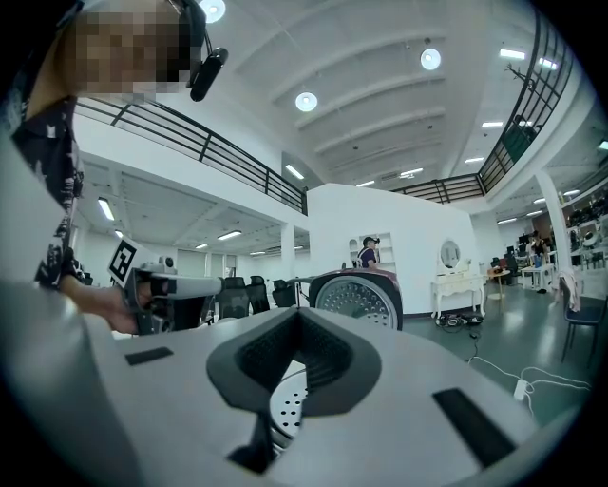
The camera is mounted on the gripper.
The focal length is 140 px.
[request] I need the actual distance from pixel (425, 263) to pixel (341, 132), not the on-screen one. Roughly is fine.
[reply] 5.5 meters
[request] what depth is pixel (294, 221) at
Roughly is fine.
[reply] 3.7 meters
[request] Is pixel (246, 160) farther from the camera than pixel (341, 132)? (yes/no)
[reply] no
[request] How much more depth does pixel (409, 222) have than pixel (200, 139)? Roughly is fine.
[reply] 0.7 meters
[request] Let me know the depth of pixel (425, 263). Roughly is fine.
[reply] 2.4 meters
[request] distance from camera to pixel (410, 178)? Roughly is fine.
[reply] 6.3 meters
